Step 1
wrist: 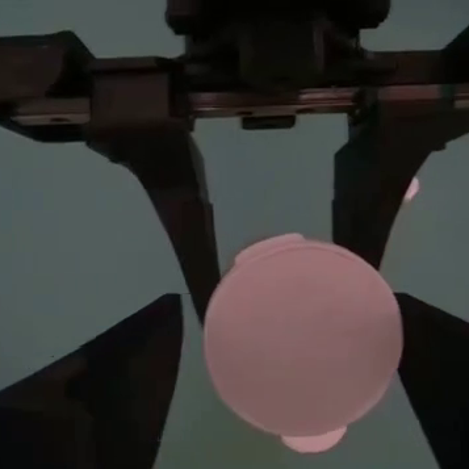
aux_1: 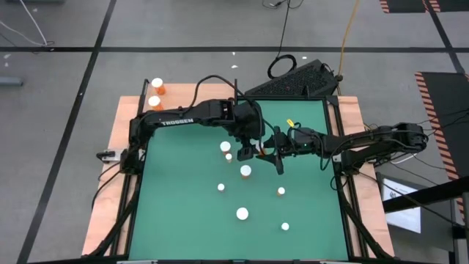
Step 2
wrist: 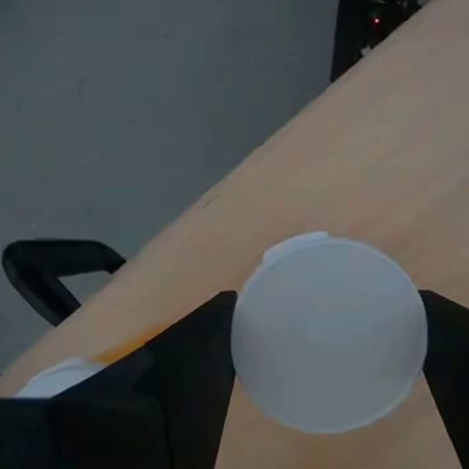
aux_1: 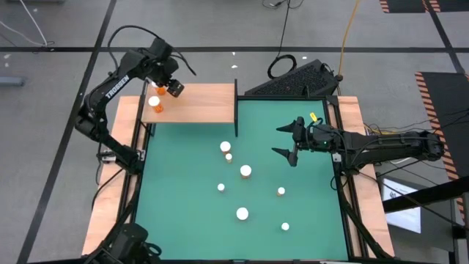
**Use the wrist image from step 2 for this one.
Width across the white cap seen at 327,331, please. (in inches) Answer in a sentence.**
Width-wise, the white cap seen at 327,331 comes in at 1.8 in.

